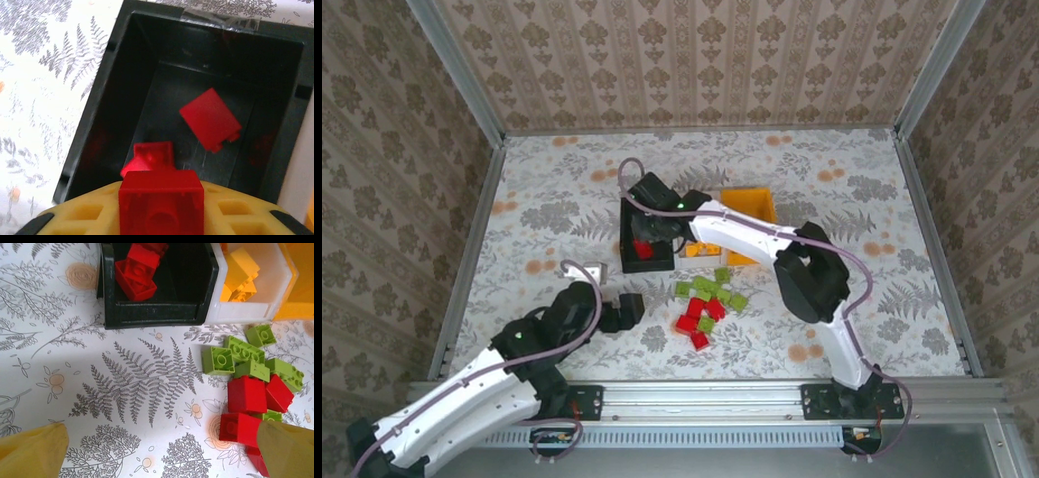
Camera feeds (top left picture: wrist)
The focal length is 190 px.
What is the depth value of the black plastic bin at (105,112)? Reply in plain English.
The black plastic bin at (105,112) sits about 13.1 centimeters away.

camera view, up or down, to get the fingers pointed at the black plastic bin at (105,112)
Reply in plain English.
Up from the camera's view.

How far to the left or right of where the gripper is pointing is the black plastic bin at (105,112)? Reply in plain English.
That's 3.7 centimeters left.

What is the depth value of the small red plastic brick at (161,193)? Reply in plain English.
Close to 6.7 centimeters.

